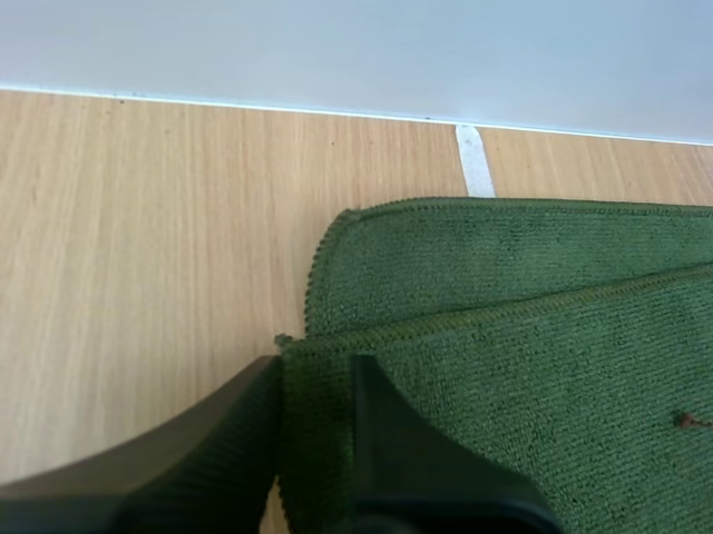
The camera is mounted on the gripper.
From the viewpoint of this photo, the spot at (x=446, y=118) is 16.9 centimetres away.
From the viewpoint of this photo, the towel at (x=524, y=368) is 14.3 centimetres away.
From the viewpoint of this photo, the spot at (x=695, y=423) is 15.2 centimetres away.
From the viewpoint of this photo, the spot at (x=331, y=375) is 12.3 centimetres away.
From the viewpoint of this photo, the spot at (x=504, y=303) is 14.8 centimetres away.
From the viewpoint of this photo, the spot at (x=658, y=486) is 14.4 centimetres away.
